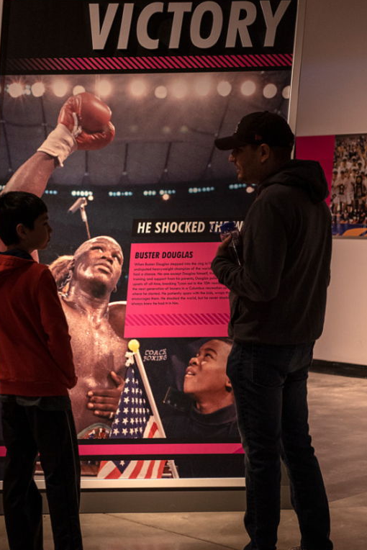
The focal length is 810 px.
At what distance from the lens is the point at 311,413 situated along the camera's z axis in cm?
558

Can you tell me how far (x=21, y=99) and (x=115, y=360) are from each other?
47.1 inches

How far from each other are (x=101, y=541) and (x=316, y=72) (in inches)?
196

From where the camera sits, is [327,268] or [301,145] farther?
[301,145]

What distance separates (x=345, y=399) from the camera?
602cm

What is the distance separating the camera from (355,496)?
3846 millimetres

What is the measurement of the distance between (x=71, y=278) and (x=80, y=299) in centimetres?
10

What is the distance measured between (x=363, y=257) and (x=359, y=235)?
0.61ft

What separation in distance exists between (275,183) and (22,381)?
40.8 inches

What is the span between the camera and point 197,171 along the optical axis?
138 inches

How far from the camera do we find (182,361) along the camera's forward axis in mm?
3552

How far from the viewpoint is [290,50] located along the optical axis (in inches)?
136

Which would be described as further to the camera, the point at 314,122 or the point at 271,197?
the point at 314,122

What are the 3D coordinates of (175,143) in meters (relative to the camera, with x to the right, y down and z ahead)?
(-0.04, -0.57, 3.49)

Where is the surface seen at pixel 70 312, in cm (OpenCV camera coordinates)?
(-49, 17, 352)

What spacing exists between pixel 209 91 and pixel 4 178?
0.95 metres

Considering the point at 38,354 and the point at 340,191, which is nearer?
the point at 38,354

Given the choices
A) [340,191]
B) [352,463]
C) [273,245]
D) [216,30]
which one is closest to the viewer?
[273,245]

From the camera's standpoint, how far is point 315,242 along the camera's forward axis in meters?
2.65

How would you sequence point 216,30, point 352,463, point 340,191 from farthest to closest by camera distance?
point 340,191 > point 352,463 > point 216,30

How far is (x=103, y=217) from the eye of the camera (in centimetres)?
350

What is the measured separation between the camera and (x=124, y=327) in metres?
3.54

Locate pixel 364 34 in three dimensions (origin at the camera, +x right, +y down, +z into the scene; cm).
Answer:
(150, -200, 673)
